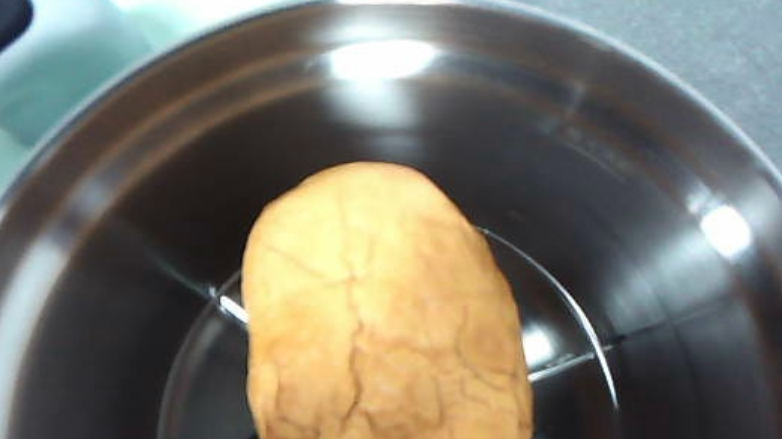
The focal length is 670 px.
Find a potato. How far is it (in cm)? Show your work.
Location: (391, 397)
Edges: (253, 418), (533, 401)
Apparent size = sqrt((533 - 253)^2 + (418 - 401)^2) = 281 px
Real size ≈ 4.6 cm
Depth = focal length * real size / apparent size = 670 * 4.6 / 281 = 11.0 cm
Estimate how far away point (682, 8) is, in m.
0.30
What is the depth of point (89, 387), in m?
0.13
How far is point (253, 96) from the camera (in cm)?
12.5
